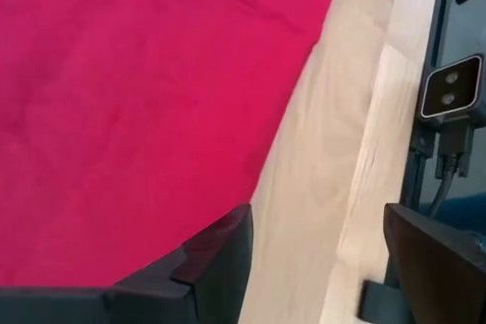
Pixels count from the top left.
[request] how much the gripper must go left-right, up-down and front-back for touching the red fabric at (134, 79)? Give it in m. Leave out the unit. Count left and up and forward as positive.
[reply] +0.096, +0.042, +0.084
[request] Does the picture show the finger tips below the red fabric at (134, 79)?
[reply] yes
